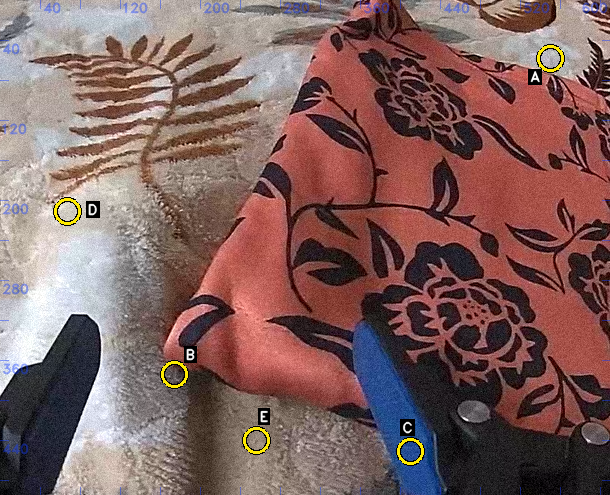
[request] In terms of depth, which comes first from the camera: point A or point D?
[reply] point D
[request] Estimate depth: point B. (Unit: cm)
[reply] about 15.1 centimeters
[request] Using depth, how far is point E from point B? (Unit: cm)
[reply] about 4.0 centimeters
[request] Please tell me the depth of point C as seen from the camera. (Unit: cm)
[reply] about 8.1 centimeters
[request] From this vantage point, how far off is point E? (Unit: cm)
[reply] about 15.7 centimeters
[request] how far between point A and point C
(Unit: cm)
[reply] about 38.1 centimeters
